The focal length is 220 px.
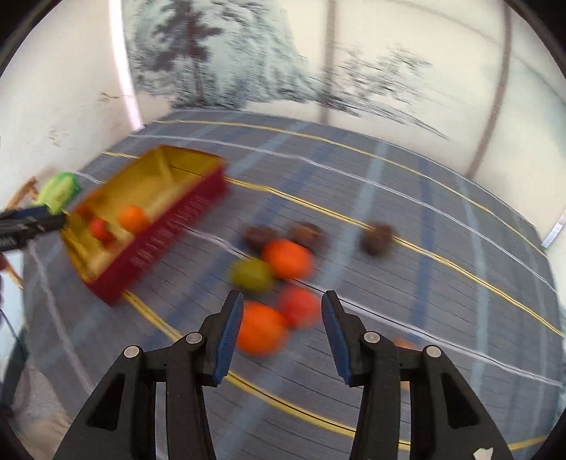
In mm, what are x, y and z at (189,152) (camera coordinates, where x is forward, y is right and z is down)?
(301, -146, -137)

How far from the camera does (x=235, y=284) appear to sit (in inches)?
7.20

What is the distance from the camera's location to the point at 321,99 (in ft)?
1.825

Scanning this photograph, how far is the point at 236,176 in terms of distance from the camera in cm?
33.0

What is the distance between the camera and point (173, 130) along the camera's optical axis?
1.649ft

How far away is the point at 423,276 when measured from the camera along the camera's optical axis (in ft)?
0.692

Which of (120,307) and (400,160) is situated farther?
(400,160)

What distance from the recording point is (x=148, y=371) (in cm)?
5.5

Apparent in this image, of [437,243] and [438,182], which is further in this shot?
[438,182]

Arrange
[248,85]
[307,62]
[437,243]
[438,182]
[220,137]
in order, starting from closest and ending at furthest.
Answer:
[437,243]
[438,182]
[220,137]
[307,62]
[248,85]

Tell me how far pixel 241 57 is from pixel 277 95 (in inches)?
7.52

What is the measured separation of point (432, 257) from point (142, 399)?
302mm

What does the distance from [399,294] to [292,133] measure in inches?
15.53

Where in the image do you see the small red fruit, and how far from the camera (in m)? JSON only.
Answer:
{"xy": [299, 306], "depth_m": 0.166}

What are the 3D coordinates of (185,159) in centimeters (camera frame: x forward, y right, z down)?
(31.5, -15.8, -13.3)

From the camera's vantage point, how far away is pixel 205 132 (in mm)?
462

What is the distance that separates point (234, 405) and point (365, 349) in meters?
0.134

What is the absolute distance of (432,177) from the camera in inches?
14.05
